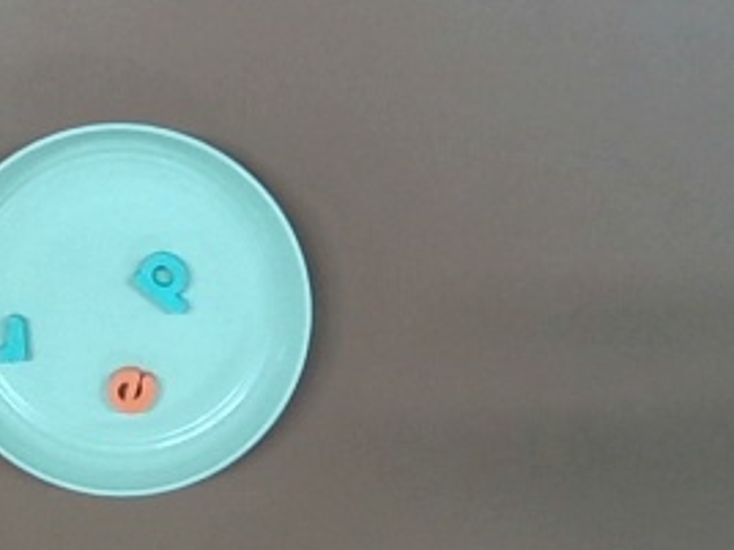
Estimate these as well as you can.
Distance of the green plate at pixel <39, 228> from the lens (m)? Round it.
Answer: roughly 0.54 m
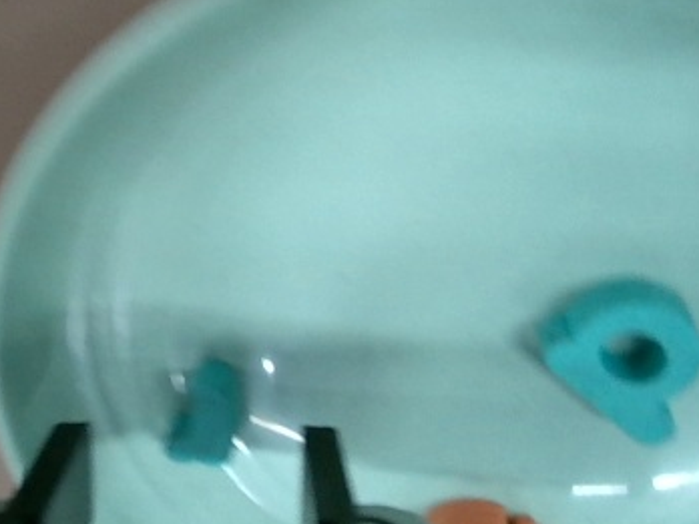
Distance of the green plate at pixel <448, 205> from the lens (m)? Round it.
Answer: roughly 0.14 m
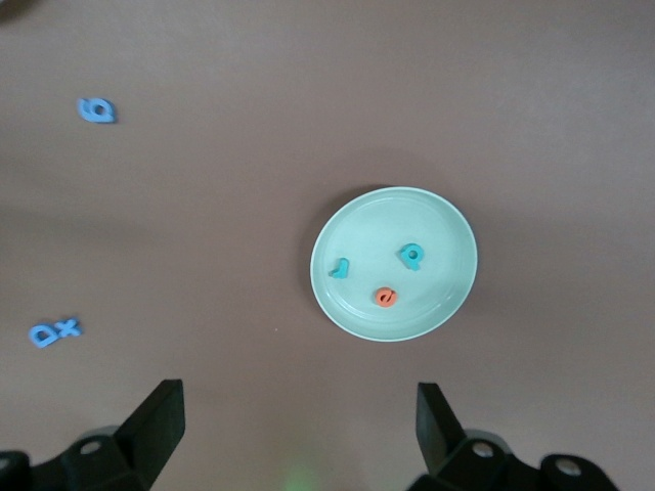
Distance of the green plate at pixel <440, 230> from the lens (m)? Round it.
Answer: roughly 0.47 m
